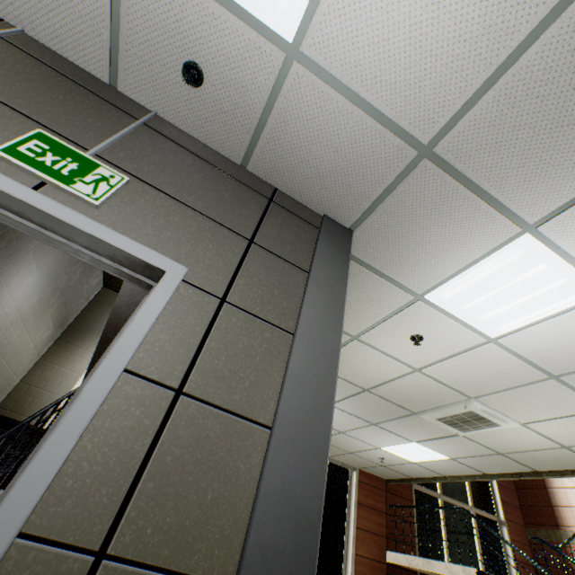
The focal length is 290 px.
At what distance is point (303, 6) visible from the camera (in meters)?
1.49

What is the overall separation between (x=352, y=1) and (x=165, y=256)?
1.59 meters

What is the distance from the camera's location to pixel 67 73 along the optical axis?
6.08 feet

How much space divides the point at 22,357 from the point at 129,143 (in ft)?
18.7

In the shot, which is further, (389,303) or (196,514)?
(389,303)

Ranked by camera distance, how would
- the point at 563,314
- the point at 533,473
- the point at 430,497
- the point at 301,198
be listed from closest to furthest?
the point at 301,198
the point at 563,314
the point at 533,473
the point at 430,497

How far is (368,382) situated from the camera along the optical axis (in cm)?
427

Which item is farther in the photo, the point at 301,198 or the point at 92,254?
the point at 301,198

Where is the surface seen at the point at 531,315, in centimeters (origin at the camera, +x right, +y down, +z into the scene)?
(227, 26, 267)

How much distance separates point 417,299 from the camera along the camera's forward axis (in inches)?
112

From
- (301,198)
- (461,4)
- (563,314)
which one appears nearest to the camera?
(461,4)

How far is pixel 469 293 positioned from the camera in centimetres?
263

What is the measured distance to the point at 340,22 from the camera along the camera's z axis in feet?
4.94

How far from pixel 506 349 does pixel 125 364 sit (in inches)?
142

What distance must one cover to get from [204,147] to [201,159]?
151 millimetres

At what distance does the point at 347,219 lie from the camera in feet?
7.71

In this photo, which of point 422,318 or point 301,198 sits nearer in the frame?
point 301,198

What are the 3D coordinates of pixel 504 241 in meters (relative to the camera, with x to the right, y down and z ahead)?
(1.67, -0.36, 2.21)

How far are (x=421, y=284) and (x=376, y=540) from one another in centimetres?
793

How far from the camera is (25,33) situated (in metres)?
1.86

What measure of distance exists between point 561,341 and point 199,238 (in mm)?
3511

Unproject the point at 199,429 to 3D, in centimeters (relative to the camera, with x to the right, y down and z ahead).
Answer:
(-35, 56, 114)

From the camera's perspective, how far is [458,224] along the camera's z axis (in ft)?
7.13
